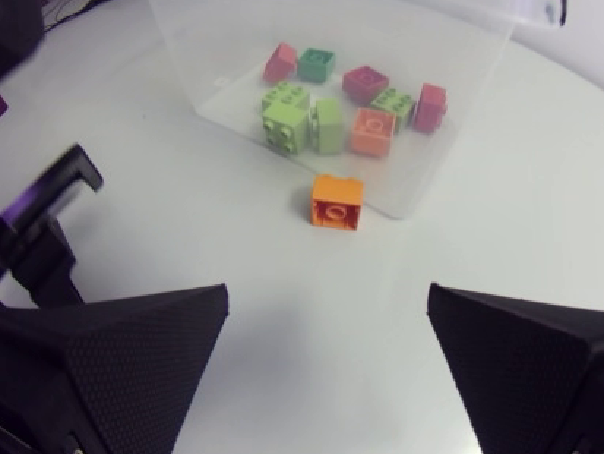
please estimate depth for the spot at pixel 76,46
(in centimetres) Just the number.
45
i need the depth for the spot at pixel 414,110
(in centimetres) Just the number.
15
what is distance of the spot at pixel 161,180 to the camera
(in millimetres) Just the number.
260
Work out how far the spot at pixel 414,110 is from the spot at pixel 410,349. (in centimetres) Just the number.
14
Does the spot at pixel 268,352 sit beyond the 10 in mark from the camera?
Nope.
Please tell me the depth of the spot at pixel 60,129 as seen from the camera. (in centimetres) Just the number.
31
